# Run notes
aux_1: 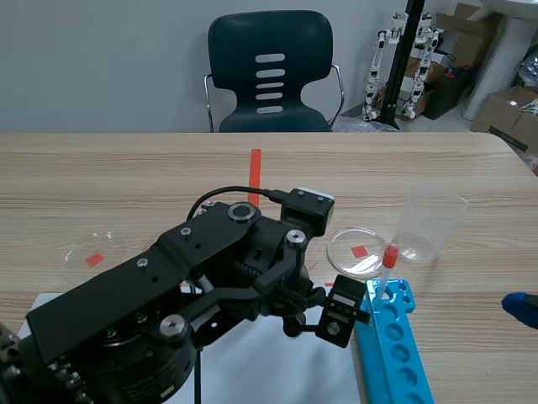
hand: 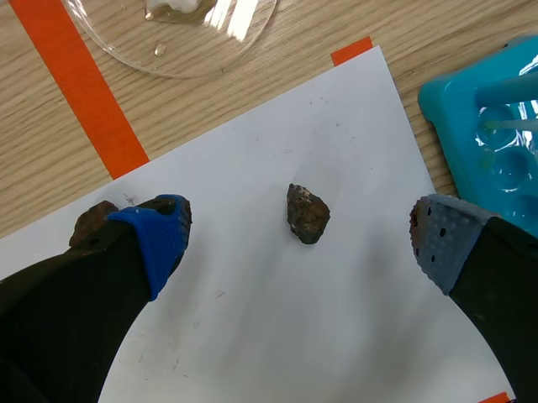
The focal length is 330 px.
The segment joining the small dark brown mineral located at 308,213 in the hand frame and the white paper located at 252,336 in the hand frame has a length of 77 mm.
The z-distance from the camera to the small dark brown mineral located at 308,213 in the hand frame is 144 mm.
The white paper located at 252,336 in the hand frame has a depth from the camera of 174 mm.
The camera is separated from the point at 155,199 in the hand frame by 110 mm.
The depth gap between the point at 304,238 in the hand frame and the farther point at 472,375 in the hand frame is 31 mm.
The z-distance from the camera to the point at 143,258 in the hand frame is 94 mm.
